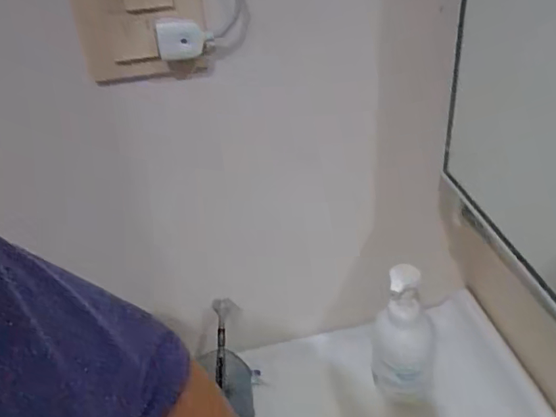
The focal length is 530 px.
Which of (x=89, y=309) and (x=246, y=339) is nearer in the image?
(x=89, y=309)

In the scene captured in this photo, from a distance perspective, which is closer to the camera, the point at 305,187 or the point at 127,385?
the point at 127,385

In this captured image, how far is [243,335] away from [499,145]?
0.605m

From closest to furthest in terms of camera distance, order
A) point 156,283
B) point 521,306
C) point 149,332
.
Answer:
1. point 149,332
2. point 156,283
3. point 521,306

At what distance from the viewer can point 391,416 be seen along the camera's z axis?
0.674m

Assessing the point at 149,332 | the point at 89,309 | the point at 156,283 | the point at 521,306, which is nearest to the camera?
the point at 89,309

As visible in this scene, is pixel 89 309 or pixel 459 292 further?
pixel 459 292

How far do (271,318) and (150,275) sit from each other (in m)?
0.192

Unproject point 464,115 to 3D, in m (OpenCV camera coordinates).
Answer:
(0.324, -0.162, 0.918)

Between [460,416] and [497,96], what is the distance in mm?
503

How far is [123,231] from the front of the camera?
23.27 inches

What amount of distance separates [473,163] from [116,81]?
0.737m

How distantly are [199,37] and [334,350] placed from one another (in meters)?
0.459

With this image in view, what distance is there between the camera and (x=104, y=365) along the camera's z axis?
353mm

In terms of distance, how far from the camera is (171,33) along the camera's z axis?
1.586ft

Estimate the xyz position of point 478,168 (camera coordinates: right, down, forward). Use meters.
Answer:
(0.394, -0.078, 1.037)

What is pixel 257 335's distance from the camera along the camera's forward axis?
742mm

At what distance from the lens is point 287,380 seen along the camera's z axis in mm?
724

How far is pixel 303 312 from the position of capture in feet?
2.649

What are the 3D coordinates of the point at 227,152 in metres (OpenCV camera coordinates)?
(-0.057, -0.063, 0.589)

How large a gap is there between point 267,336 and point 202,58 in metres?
0.412

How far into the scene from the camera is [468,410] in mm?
677

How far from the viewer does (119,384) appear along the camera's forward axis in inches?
14.24
